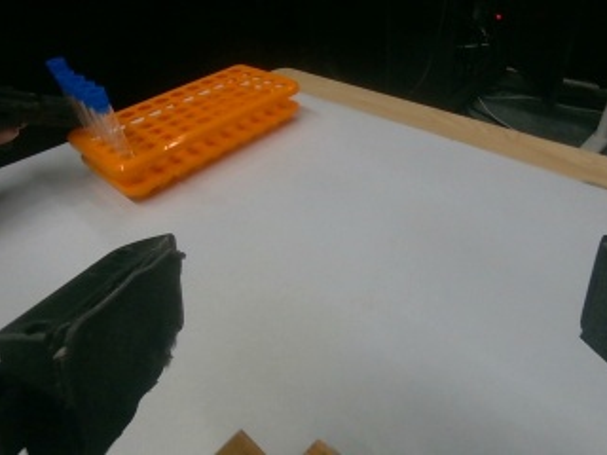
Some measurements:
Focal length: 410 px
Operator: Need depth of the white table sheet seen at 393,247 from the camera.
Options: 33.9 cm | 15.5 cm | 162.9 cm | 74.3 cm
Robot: 33.9 cm
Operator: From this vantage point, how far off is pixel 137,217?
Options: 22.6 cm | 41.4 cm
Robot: 41.4 cm
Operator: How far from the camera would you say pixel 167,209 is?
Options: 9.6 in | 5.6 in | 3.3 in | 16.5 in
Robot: 16.5 in
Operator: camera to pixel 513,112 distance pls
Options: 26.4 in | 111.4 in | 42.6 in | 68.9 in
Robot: 68.9 in
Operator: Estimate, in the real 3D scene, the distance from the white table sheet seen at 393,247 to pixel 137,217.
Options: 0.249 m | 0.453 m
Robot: 0.249 m
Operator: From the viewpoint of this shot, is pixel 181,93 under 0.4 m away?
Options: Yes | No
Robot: No
